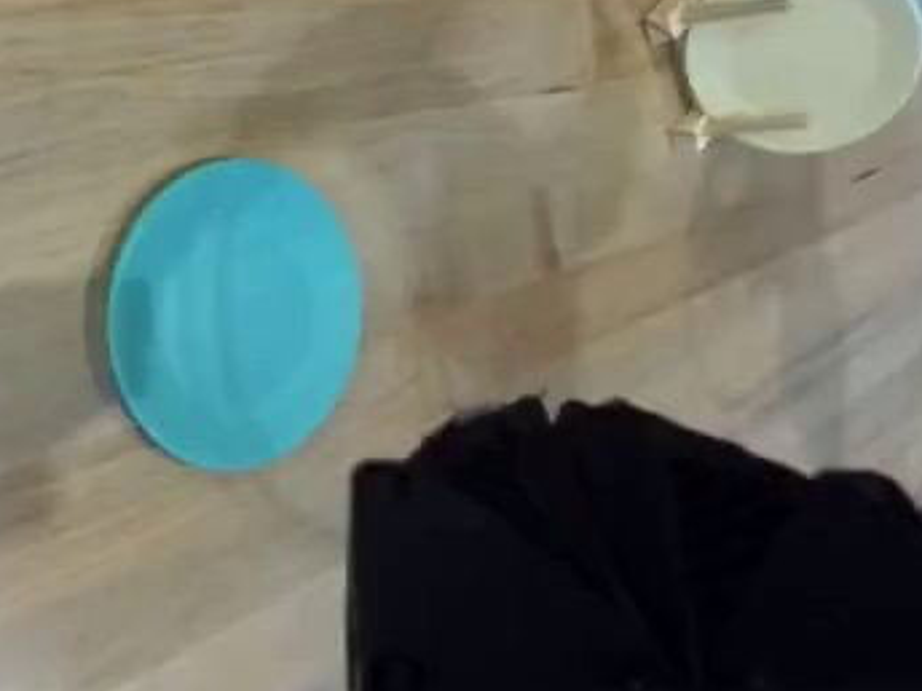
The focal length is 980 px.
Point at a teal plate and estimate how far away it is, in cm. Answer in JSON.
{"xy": [237, 285], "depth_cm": 35.8}
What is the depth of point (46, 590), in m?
0.327
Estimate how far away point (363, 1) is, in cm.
39.3
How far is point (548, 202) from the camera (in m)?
0.490
